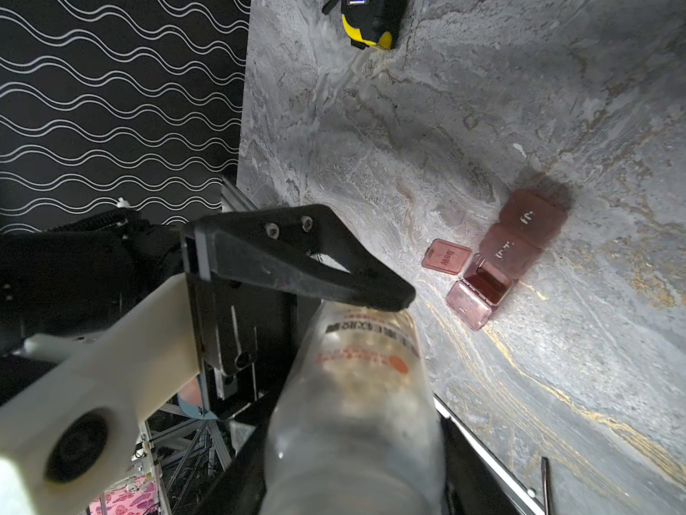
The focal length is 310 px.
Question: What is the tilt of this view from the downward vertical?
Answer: approximately 50°

